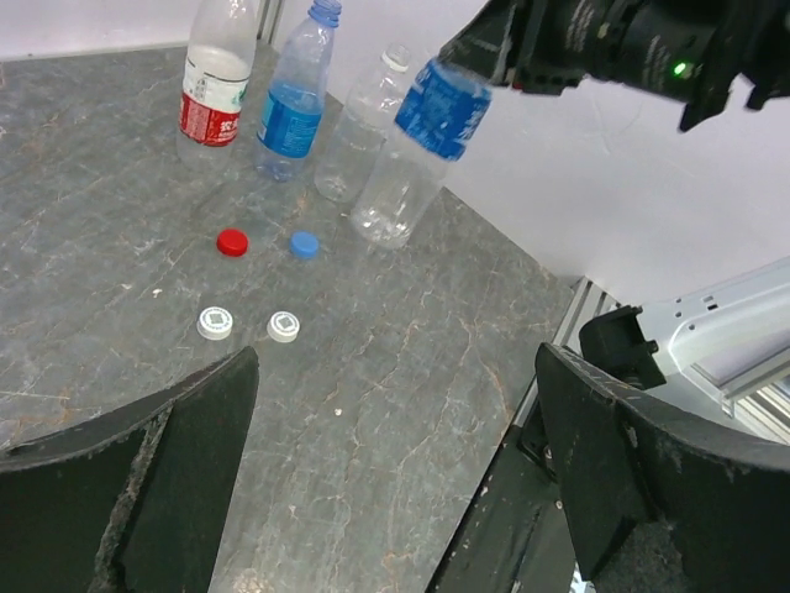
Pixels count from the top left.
Input: how far sideways is the white cap at x=215, y=321 from the tool tip
(Unit: cm)
Output: Estimate: 17.1 centimeters to the left.
Input: Test item: indicate whether the red cap at x=231, y=241 is located left or right of the gripper.
Output: Left, I think.
Input: In order to align with the blue Pocari Sweat label at x=446, y=105, should the arm translate left or right?
Output: I'm going with right.
Input: How far is the blue cap at x=305, y=243 displaced sideways from the gripper fingers? (Unit: cm)
Output: From here, 11.0 centimeters to the left.
Input: How much approach distance remains between the fingertips and the blue cap at x=305, y=243? (Unit: cm)
Output: Something like 32.8 centimeters.
Input: how far forward must the claw go to be level with the blue Pocari Sweat label at x=446, y=105
(Unit: cm)
Output: 29.9 centimeters ahead.
Input: How far is the red cap at x=231, y=241 from me, looking through this camera? (Unit: cm)
Output: 51.5 centimeters from the camera.
